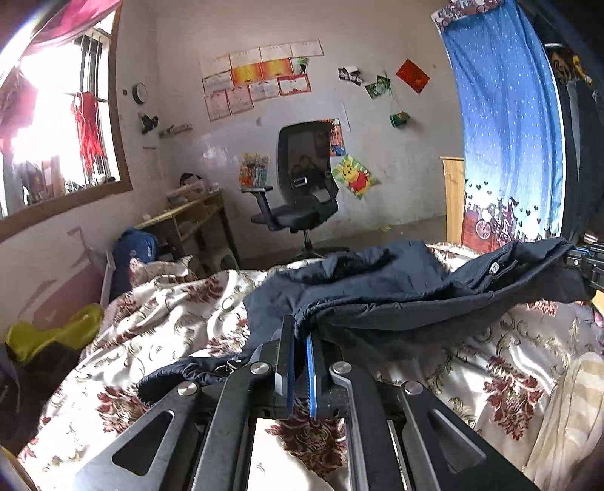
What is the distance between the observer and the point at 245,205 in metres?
2.219

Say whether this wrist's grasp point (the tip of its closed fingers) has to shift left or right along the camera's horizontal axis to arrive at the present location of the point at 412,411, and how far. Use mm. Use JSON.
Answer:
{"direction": "right", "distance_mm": 35}

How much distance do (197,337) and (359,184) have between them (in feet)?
6.986

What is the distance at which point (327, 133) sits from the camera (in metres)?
1.331

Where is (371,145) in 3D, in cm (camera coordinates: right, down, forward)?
(73.5, -115.1, 204.6)

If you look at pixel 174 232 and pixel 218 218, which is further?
pixel 218 218

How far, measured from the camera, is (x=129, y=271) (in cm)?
76.8

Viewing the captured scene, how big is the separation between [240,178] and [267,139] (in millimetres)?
467

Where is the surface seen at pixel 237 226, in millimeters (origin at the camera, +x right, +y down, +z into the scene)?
(-609, -353, 2289)

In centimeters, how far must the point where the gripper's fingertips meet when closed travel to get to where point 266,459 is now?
21.7

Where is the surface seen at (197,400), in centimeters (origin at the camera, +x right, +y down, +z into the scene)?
(-3.3, 4.6, 6.3)

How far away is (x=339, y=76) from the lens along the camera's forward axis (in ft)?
5.732

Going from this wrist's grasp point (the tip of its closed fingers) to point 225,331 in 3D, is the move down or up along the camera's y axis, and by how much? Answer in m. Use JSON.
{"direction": "down", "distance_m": 0.142}

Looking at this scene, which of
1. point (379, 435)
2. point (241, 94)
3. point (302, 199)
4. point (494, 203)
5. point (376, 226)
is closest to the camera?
point (379, 435)

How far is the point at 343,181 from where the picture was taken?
7.180 ft

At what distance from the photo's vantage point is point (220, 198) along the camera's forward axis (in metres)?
2.052

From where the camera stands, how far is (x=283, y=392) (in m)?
0.072

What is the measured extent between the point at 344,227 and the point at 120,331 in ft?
7.156

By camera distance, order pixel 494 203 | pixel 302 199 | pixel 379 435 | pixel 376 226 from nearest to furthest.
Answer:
1. pixel 379 435
2. pixel 494 203
3. pixel 302 199
4. pixel 376 226

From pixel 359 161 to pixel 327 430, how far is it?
7.502ft

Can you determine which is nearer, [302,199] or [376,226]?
[302,199]

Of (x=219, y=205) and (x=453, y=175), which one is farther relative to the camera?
(x=219, y=205)

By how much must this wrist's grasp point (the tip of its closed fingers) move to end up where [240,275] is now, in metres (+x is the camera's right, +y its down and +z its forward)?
(-0.195, 0.016, 0.649)

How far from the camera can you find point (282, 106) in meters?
1.886

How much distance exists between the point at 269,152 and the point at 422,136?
1640 millimetres

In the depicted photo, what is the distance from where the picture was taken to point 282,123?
77.09 inches

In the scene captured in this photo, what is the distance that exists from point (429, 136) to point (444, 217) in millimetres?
933
